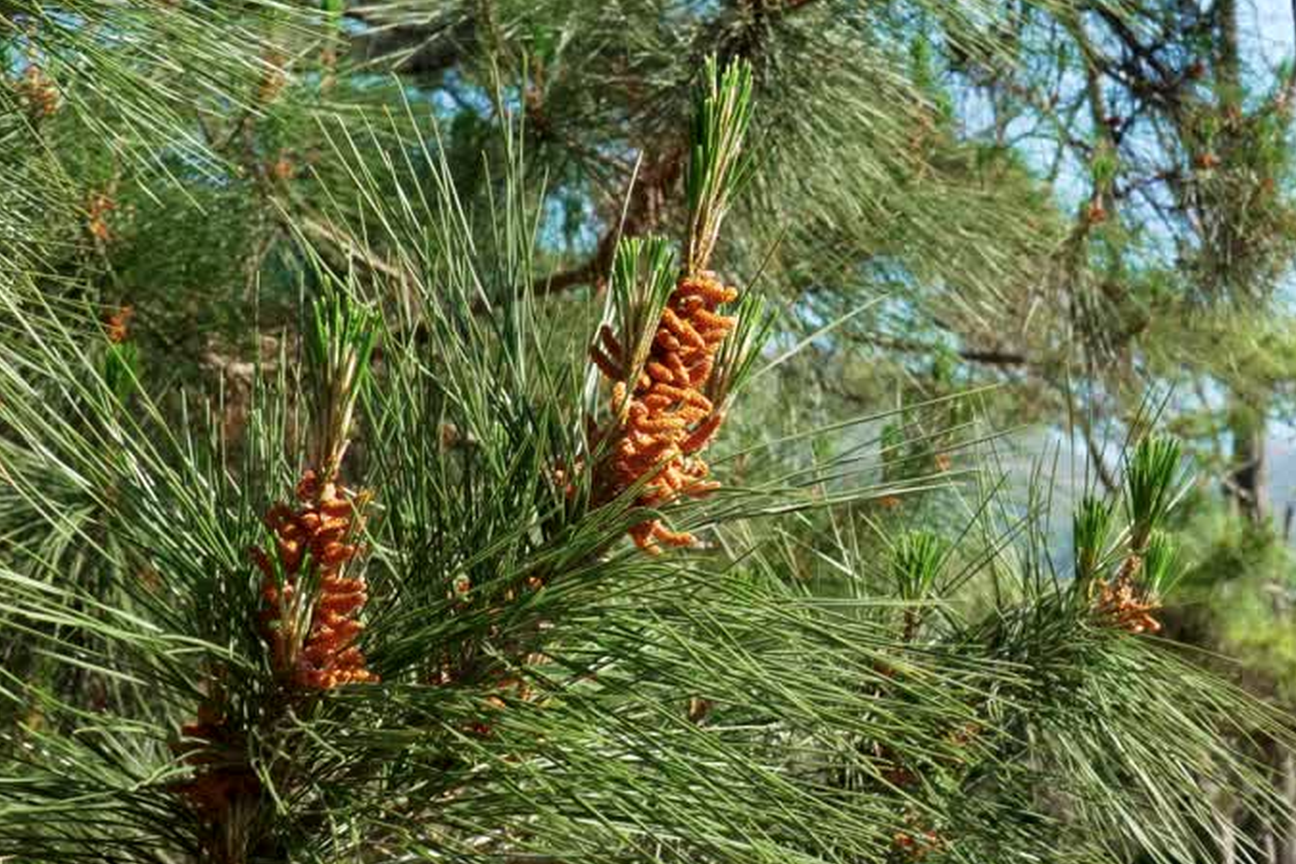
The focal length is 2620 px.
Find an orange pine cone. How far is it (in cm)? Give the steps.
Location: (667, 406)
Opposite edges: (642, 548), (692, 275)
Span in pixels = sqrt((692 - 642)**2 + (548 - 275)**2) = 278 px
Real span ~ 7.5 cm
Distance from the camera = focal length * real span / span in pixels = 2620 * 7.5 / 278 = 70.7 cm
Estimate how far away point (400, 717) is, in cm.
71.1
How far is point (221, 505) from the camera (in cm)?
71.2
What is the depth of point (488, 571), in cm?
71.4
